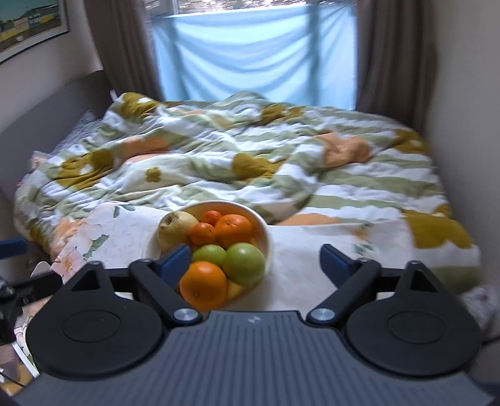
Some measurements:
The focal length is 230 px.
how wide the large round green fruit at (243, 267) is (cm)?

4.9 centimetres

Compute the depth of the orange at (203, 285) in camera coordinates. In cm, please.

23.7 centimetres

What's the depth to the large round green fruit at (243, 267) (cm)?

26.3 centimetres

Please determine how far apart the large round green fruit at (243, 267) and the orange at (203, 285) are. In cm, please.

5.2 centimetres

